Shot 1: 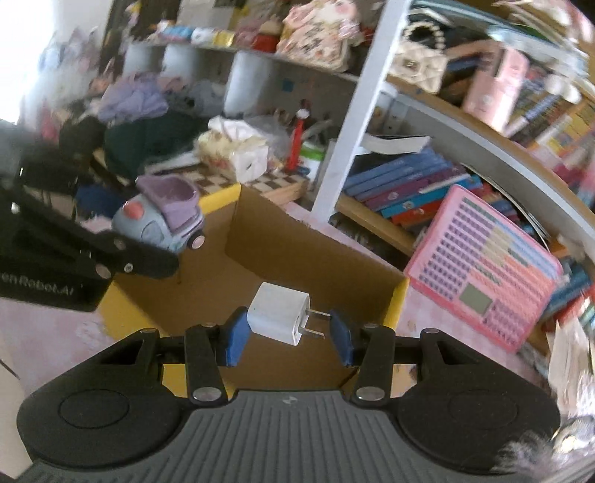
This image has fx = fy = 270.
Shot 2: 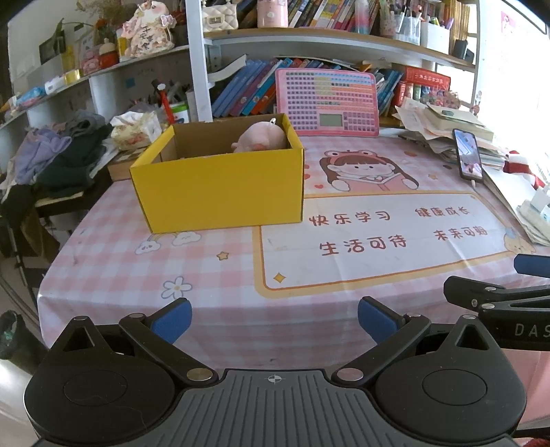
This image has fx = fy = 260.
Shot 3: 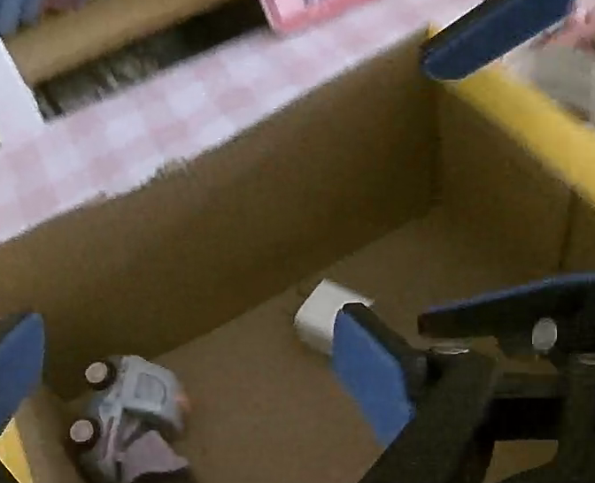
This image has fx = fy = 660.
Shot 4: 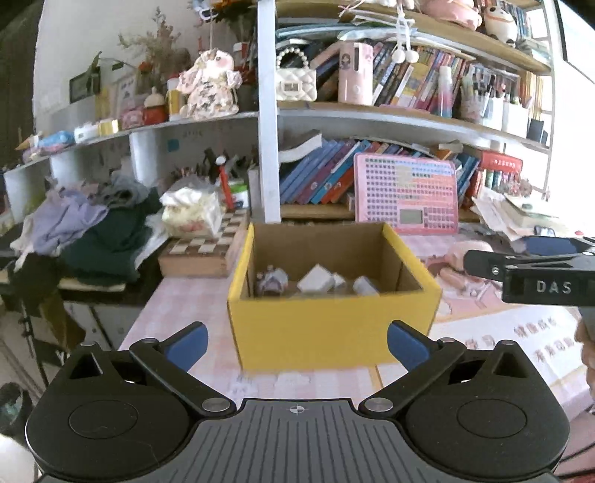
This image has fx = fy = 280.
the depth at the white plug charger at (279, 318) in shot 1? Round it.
5in
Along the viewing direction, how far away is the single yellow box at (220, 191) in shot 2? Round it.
13in
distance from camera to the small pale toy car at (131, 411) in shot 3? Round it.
11in
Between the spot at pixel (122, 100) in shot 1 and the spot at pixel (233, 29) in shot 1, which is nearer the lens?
the spot at pixel (122, 100) in shot 1
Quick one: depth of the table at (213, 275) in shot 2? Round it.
12in
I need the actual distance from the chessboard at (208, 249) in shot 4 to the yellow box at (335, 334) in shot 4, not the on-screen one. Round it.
13in
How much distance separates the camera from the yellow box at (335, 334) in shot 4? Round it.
12in
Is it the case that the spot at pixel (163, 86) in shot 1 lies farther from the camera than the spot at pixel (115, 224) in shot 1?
yes
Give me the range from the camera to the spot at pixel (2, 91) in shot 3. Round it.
18in
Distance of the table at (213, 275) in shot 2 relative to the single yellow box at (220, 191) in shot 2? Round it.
4in
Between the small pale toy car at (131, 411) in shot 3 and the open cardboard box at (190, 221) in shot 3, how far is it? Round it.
3in
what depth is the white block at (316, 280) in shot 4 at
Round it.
18in
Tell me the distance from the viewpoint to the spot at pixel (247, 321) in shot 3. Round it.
13in
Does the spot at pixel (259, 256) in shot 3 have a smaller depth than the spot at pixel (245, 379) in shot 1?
no
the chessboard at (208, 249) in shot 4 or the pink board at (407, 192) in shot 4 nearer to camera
the chessboard
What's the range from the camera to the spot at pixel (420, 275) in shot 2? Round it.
12in
